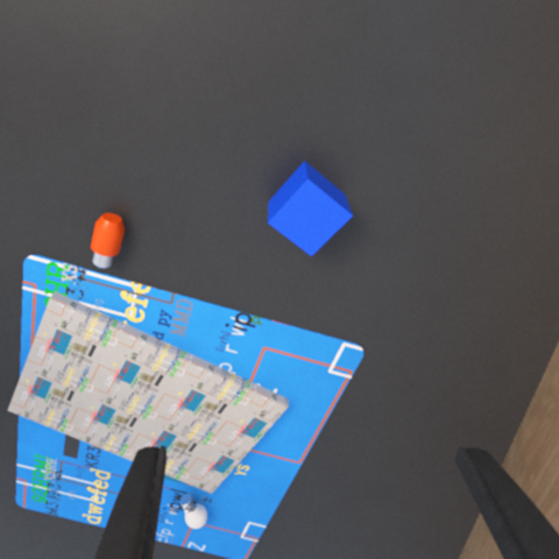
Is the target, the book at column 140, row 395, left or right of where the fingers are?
left
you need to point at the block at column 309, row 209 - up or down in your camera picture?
up
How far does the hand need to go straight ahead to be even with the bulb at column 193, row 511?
roughly 193 mm
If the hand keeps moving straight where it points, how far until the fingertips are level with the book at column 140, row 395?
roughly 202 mm
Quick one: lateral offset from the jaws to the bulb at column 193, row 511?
left by 62 mm
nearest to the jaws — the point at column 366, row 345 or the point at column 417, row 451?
the point at column 366, row 345
